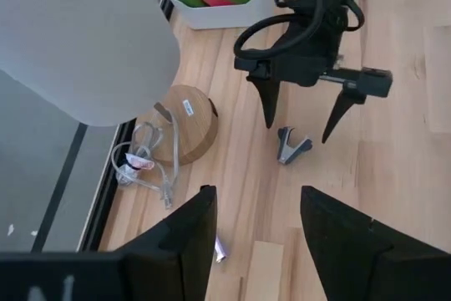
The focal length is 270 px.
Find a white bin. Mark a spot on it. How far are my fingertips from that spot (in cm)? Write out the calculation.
Where the fingertips would meet: at (261, 200), depth ≈ 11.0 cm
White bin: at (230, 16), depth ≈ 50.7 cm
Forward = object depth − fingertip depth = 50.7 − 11.0 = 39.7 cm
Right of the fingertips ≈ -2.0 cm
Down from the fingertips ≈ -27.7 cm
Total distance = √(forward² + right² + down²) = √(39.7² + (-2.0)² + (-27.7)²) = 48.4 cm
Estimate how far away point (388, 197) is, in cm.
36.4
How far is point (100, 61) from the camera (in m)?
0.237
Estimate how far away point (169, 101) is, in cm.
46.9
